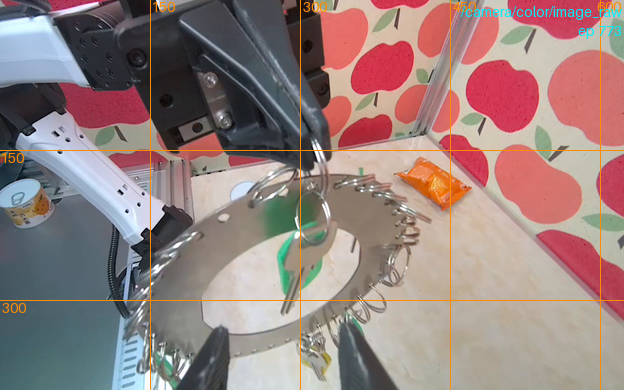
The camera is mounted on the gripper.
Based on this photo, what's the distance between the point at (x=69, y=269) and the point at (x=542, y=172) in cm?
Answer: 98.6
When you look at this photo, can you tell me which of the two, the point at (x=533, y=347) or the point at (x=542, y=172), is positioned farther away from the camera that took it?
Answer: point at (x=542, y=172)
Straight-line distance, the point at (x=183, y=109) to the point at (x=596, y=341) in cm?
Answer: 73.5
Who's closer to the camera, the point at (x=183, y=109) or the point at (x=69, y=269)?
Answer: point at (x=183, y=109)
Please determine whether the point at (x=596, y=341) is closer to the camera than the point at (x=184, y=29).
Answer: no
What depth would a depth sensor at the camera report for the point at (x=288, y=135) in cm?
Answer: 9.4
